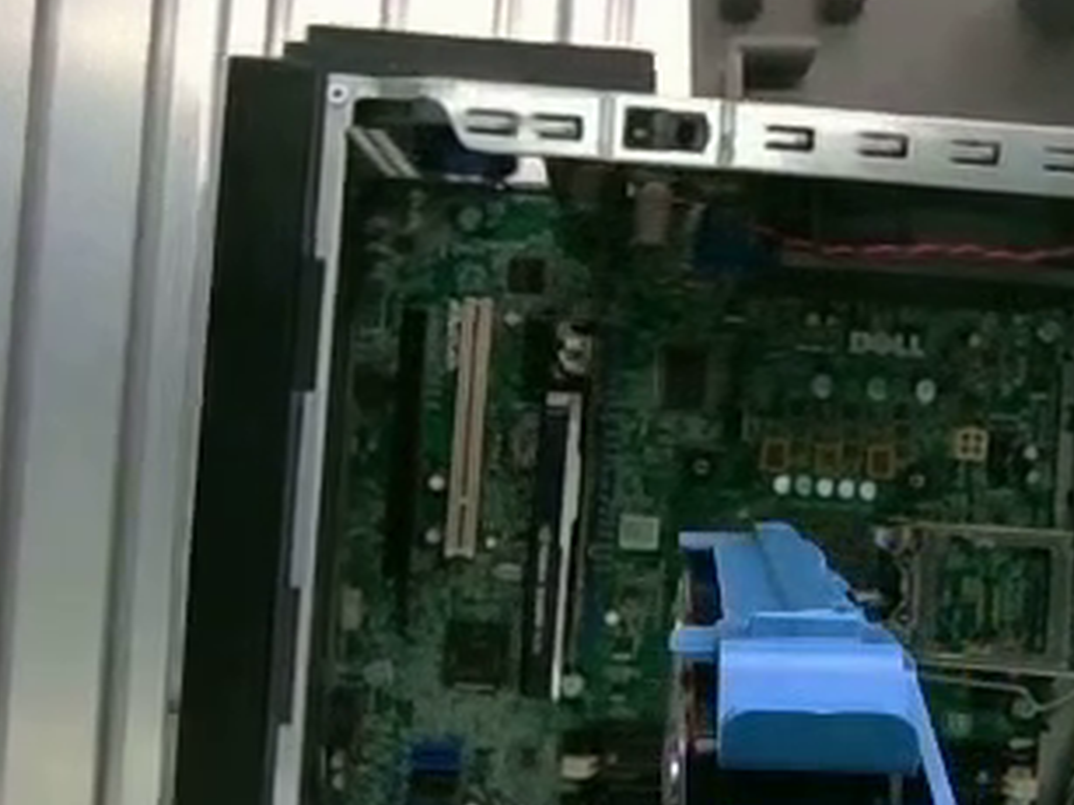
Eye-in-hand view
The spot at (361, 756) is 0.9 inches above the table.
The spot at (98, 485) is 0.0 inches above the table.
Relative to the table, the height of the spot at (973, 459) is 1.2 inches.
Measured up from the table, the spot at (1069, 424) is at 0.7 inches.
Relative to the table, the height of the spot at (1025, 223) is 6.5 inches.
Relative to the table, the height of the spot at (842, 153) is 7.0 inches.
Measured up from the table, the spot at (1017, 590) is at 0.8 inches.
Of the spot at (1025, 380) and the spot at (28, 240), the spot at (1025, 380) is higher.
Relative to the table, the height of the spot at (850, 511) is 0.8 inches.
